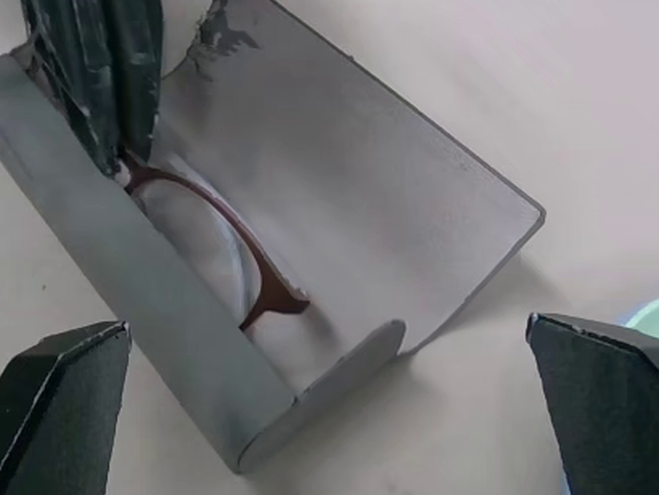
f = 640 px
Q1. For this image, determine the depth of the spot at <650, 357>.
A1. The spot at <650, 357> sits about 0.073 m away.

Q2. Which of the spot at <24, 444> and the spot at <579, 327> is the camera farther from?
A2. My answer is the spot at <579, 327>.

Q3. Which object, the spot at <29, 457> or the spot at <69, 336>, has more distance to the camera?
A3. Looks like the spot at <69, 336>.

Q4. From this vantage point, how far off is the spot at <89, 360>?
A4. Somewhere near 0.075 m.

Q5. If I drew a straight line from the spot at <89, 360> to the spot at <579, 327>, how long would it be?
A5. They're about 0.064 m apart.

